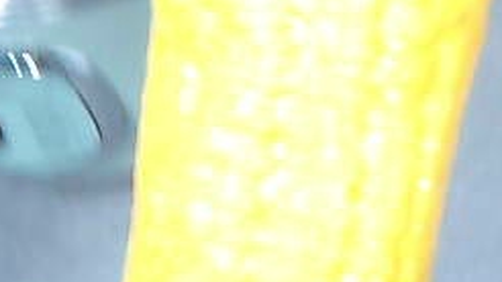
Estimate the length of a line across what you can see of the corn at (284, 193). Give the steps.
True size ≈ 4.4 cm
Endpoints: (135, 177), (442, 210)
Size in pixels = √((442 − 135)² + (210 − 177)²) = 309 px
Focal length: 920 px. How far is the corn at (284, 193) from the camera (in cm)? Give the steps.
Depth = focal length × true size ÷ size in pixels = 920 × 4.4 ÷ 309 = 13.1 cm
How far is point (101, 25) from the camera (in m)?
0.305
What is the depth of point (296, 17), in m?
0.119
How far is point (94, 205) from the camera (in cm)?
43.1
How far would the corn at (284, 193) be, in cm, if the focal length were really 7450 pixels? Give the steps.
Depth = focal length × true size ÷ size in pixels = 7450 × 4.4 ÷ 309 = 106.1 cm
